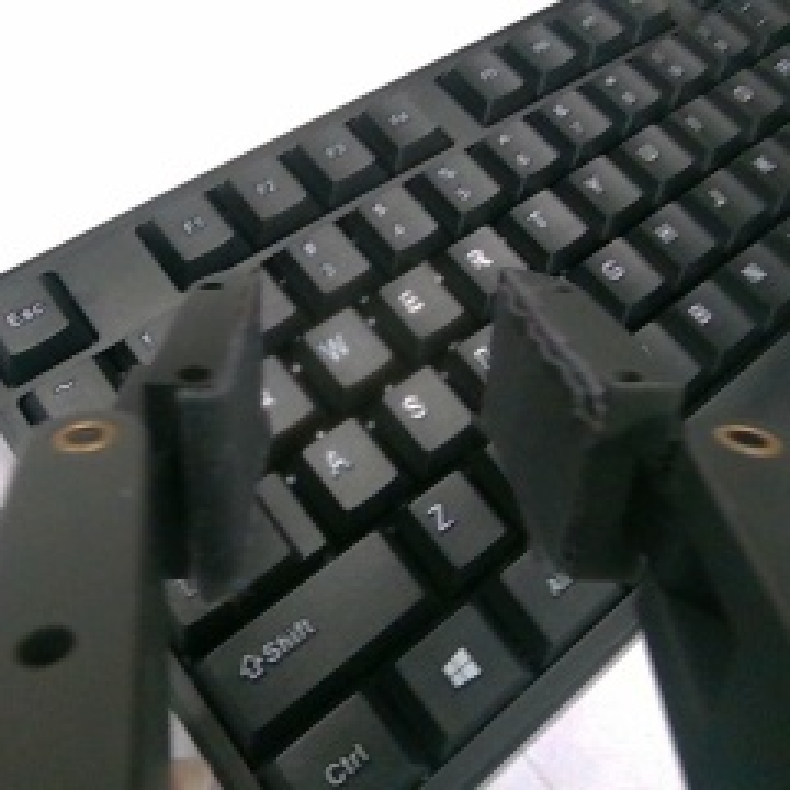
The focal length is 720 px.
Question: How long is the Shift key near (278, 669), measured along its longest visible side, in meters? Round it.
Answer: 0.04

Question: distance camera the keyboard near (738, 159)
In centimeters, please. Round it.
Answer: 17

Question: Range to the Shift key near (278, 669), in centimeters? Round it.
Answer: 11

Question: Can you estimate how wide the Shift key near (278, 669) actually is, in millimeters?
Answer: 16

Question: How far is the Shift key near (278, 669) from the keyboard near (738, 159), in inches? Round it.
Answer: 6

